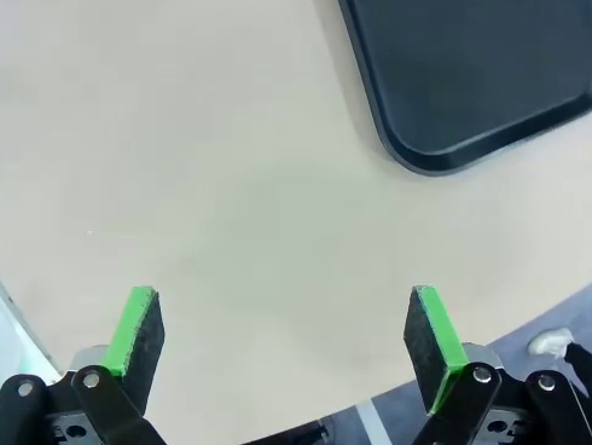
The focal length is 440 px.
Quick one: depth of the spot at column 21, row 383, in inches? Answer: Estimated at 3.4in.
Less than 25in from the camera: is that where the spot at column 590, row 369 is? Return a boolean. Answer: false
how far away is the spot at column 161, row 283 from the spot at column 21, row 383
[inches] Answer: 9.6in
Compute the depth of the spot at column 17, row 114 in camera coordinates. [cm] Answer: I'd say 25.2cm.
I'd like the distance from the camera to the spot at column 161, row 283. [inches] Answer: That's 12.9in.
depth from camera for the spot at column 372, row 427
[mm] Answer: Maybe 1315mm.
